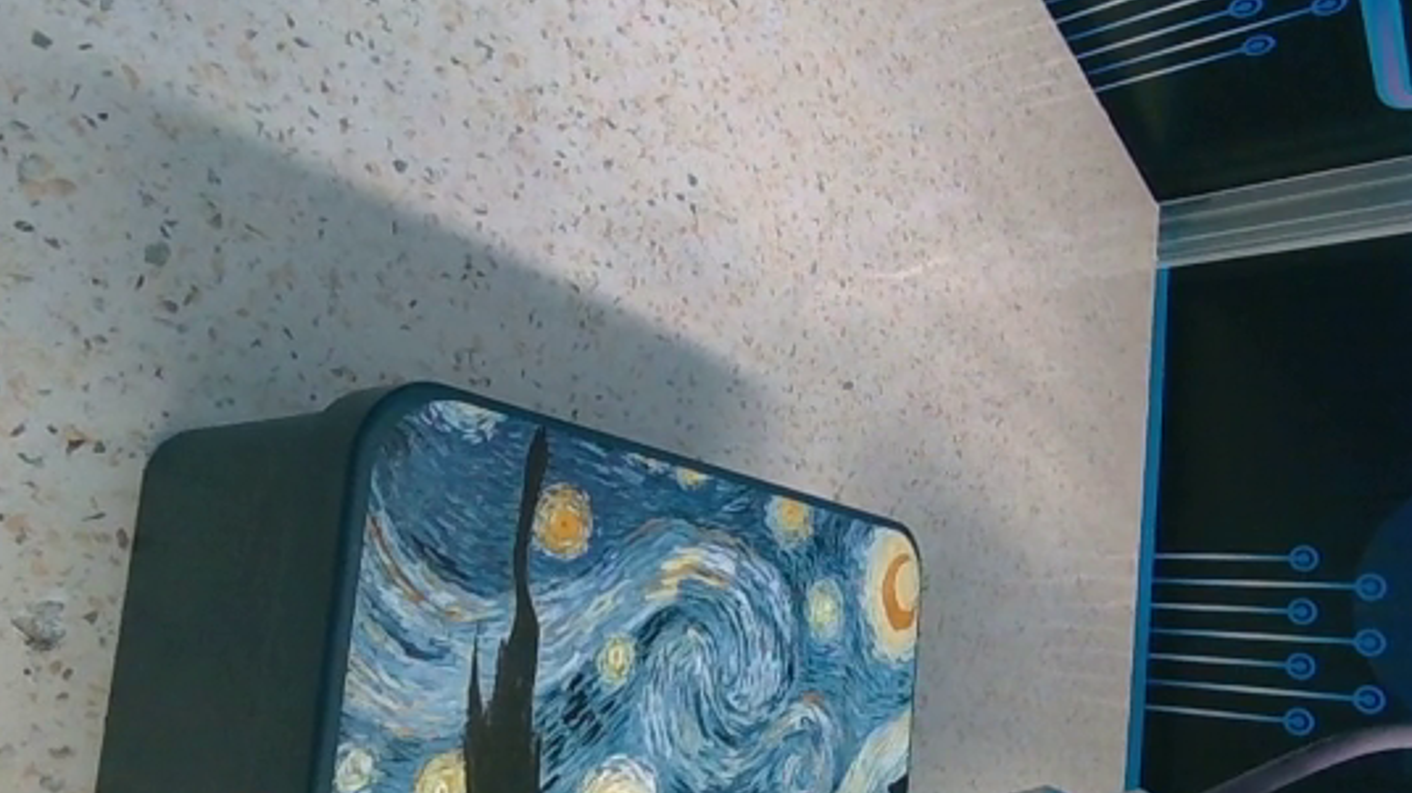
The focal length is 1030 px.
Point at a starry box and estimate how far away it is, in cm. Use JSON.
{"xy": [520, 707], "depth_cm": 16.4}
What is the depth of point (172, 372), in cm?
19.4
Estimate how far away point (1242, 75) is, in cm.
63.9
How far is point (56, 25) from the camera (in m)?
0.18
